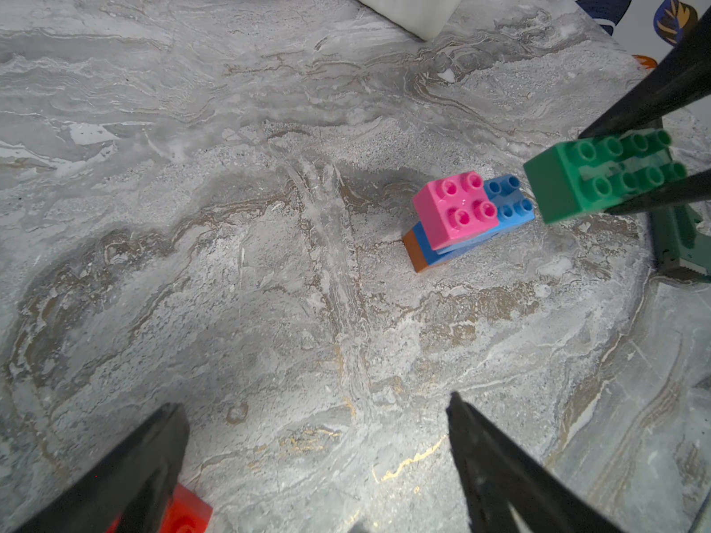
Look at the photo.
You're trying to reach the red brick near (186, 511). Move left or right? Left
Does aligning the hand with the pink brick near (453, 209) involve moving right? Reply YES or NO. YES
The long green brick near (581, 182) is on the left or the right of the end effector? Right
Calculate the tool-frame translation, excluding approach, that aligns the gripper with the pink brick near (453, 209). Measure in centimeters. Right by 7.3 cm, up by 3.5 cm
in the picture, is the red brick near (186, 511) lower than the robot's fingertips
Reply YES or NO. YES
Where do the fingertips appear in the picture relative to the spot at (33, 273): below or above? Below
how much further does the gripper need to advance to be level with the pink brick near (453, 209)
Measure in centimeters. 9.1 cm
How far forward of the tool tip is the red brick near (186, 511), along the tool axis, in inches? 0.9 in
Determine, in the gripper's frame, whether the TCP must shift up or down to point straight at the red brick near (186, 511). Down
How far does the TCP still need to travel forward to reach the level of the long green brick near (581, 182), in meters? 0.077 m
